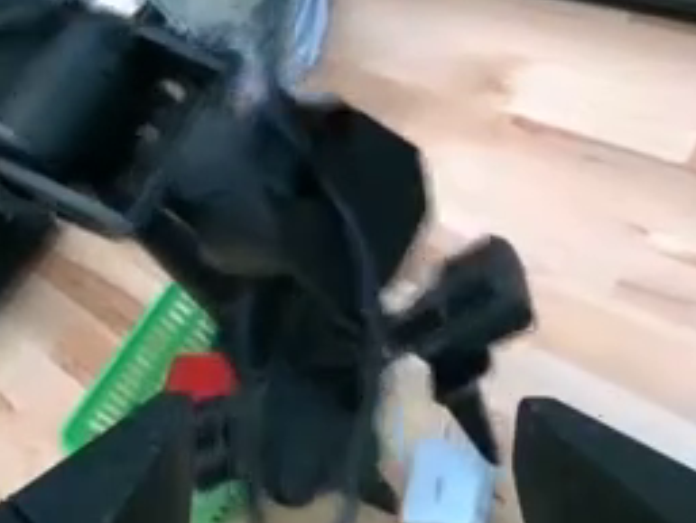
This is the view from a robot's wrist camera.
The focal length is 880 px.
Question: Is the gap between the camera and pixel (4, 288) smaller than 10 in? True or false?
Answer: False

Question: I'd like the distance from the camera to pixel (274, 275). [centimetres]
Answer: 32.3

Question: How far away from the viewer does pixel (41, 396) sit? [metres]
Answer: 0.616

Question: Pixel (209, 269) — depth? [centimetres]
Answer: 33.9

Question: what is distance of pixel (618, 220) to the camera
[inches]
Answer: 20.0

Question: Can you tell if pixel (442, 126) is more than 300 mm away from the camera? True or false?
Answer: True

